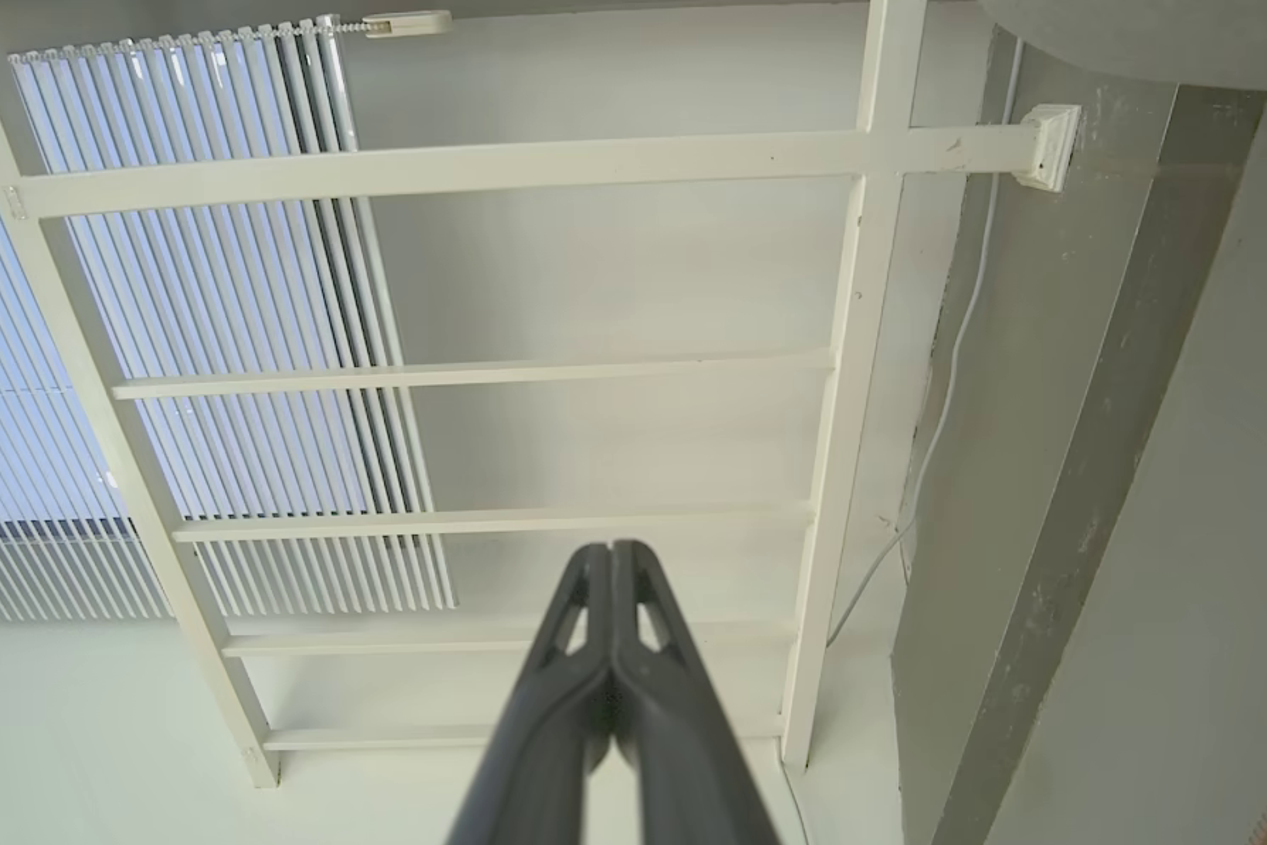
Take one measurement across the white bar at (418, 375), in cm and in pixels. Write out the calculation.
True span ≈ 82.7 cm
Opposite edges: (112, 389), (831, 358)
Apparent span = √((831 − 112)² + (389 − 358)²) = 720 px
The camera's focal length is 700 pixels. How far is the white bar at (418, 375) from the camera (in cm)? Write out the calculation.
Depth = focal length × true span ÷ apparent span = 700 × 82.7 ÷ 720 = 80.4 cm
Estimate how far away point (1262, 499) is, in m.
0.515
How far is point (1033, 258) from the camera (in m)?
0.684
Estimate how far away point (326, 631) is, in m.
1.168
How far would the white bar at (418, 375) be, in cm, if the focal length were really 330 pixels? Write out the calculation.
Depth = focal length × true span ÷ apparent span = 330 × 82.7 ÷ 720 = 37.9 cm
